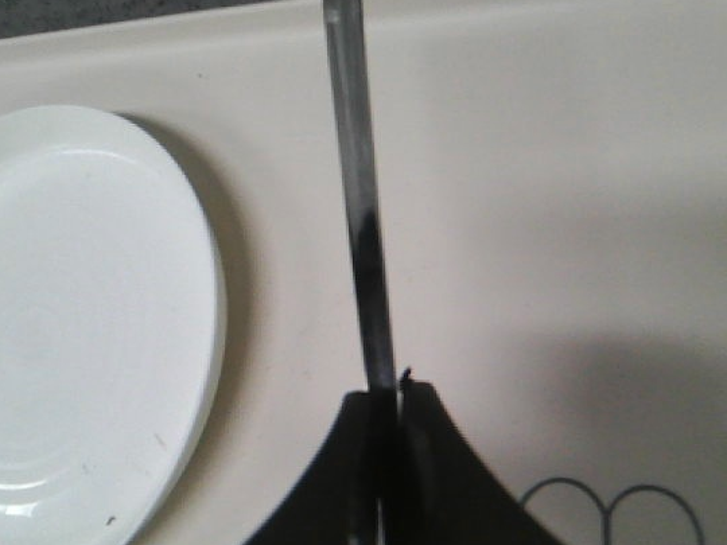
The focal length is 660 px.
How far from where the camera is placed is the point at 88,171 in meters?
0.269

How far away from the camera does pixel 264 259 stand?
9.18 inches

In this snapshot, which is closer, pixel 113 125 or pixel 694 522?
pixel 694 522

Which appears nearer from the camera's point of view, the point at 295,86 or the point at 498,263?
the point at 498,263

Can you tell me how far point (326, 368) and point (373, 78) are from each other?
104mm

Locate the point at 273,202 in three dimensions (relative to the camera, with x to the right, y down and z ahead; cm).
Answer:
(-3.2, -2.5, 23.7)

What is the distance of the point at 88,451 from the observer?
239mm

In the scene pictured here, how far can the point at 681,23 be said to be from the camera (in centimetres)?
20.3

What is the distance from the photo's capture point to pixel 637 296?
189mm

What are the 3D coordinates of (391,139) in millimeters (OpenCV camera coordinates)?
(10, -46, 228)

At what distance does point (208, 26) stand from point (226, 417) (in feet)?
0.495

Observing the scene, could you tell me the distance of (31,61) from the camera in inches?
11.69

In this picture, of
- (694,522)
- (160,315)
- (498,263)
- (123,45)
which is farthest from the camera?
(123,45)

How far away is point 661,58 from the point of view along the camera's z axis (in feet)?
0.664

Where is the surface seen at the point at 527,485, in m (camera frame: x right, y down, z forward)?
(0.046, 0.059, 0.187)

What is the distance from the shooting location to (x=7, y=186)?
280mm

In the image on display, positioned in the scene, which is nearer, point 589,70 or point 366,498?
point 366,498

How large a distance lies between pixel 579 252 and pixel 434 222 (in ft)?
0.152

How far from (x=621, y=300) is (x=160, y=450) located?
15.6 centimetres

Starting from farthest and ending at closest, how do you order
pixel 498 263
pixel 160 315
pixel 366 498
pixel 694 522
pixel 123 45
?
pixel 123 45 > pixel 160 315 > pixel 498 263 > pixel 694 522 > pixel 366 498

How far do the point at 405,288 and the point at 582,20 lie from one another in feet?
0.343

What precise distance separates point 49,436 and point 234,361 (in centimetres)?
7.8

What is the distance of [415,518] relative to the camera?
0.089 meters
